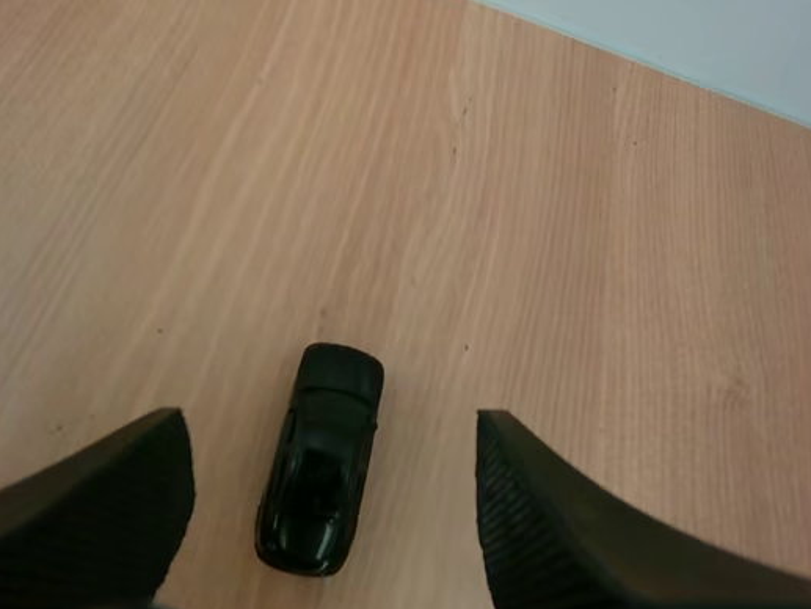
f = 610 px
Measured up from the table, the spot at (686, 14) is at 0.032 m.
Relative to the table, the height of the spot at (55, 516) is 0.108 m.
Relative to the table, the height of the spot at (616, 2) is 0.024 m.
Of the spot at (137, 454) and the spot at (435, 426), the spot at (435, 426) is lower.
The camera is 0.200 m above the table.
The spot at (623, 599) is 0.140 m above the table.
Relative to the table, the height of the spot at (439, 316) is 0.000 m.
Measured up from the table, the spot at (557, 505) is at 0.121 m.
